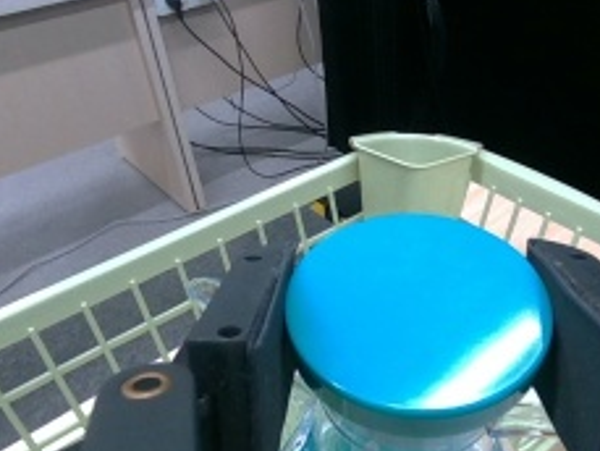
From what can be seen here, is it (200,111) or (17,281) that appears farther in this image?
(200,111)

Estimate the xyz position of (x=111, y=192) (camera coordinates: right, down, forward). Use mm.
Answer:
(-618, -107, 1980)

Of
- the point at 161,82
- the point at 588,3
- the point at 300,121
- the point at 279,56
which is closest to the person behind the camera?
the point at 588,3

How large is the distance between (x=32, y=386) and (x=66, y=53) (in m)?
1.264

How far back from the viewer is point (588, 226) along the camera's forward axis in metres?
0.332

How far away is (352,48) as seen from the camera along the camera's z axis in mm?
1437

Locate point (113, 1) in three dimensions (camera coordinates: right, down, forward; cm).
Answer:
(-44.0, -53.7, 144.1)

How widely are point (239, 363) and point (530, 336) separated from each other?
0.040 meters

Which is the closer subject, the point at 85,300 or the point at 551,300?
the point at 551,300

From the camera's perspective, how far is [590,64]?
105.1 centimetres

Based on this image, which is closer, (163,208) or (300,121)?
(163,208)

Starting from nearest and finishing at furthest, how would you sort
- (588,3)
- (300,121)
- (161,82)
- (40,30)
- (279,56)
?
(588,3), (40,30), (161,82), (279,56), (300,121)

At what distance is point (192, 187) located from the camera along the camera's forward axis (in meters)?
1.775

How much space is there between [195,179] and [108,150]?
61.9 centimetres

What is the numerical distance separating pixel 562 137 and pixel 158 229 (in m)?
1.168

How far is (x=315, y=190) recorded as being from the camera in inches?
16.04

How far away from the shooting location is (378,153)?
1.274 feet

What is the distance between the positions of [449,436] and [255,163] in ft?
6.441

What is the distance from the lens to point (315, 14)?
177.6cm

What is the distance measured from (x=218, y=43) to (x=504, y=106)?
0.820 metres

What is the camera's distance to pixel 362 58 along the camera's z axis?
1.433 meters

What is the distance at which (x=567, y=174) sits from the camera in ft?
3.922

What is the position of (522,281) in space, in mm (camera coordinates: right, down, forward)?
(34, 9, 83)
